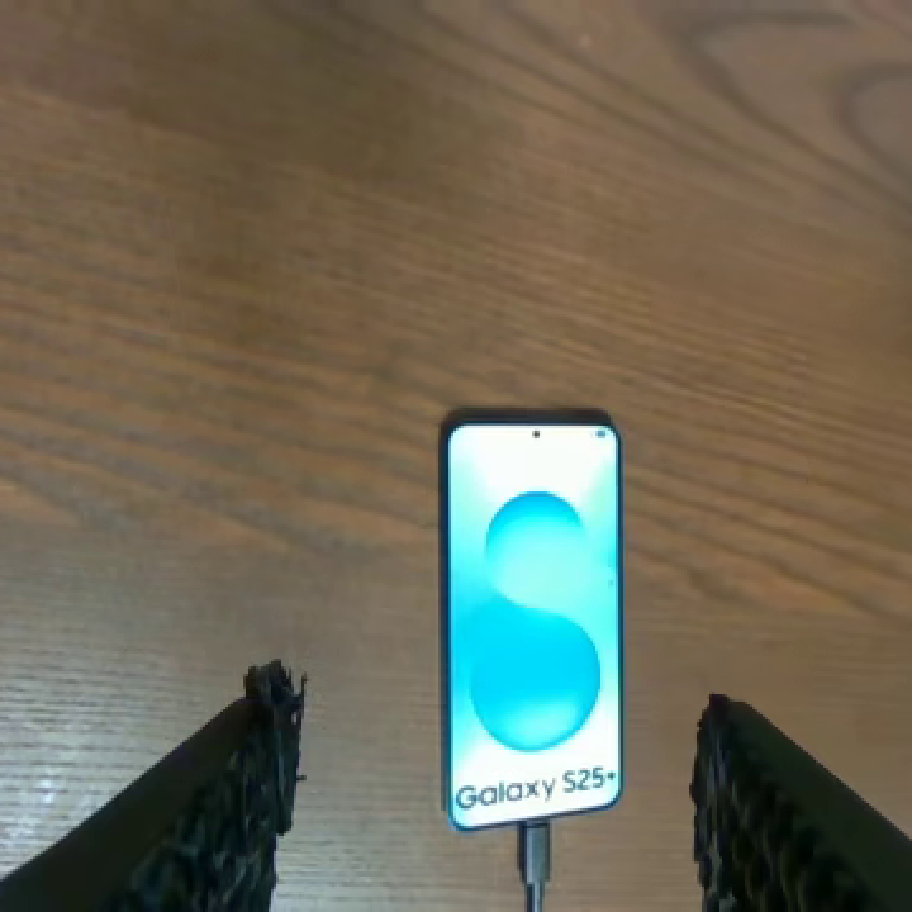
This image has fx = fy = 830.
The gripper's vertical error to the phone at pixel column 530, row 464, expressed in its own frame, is 7 cm down.
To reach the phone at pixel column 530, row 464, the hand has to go right.
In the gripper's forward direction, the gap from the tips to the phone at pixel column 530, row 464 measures 22 cm.
